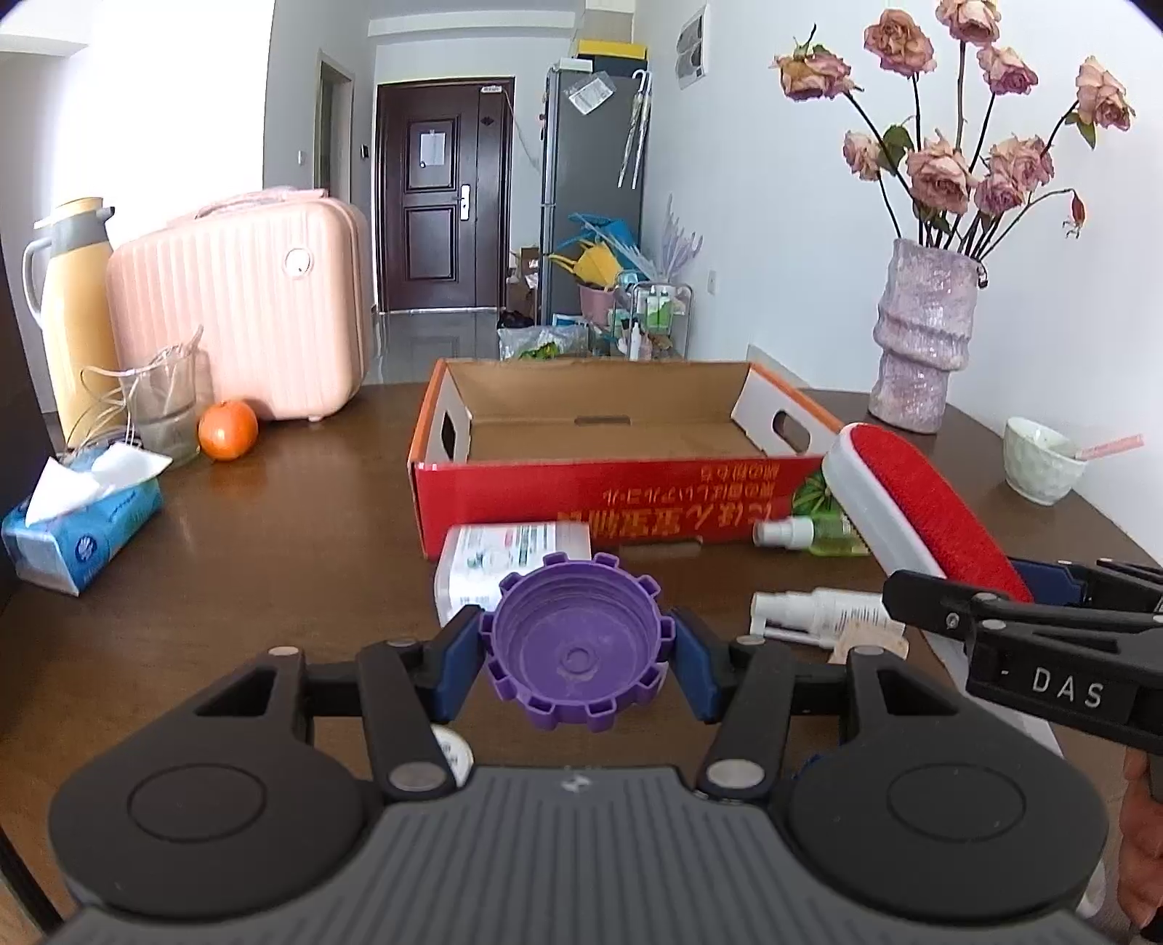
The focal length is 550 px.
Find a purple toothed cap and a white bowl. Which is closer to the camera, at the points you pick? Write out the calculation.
Purple toothed cap: at (578, 644), depth ≈ 14.4 cm
White bowl: at (1040, 459), depth ≈ 43.0 cm
Compare the depths: 14.4 < 43.0
Closer: purple toothed cap
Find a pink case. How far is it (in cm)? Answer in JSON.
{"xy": [240, 306], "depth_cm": 44.9}
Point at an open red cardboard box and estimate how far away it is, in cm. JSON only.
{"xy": [618, 502], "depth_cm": 34.4}
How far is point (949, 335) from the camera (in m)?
0.527
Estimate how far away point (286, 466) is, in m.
0.453
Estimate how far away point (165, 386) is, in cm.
41.7
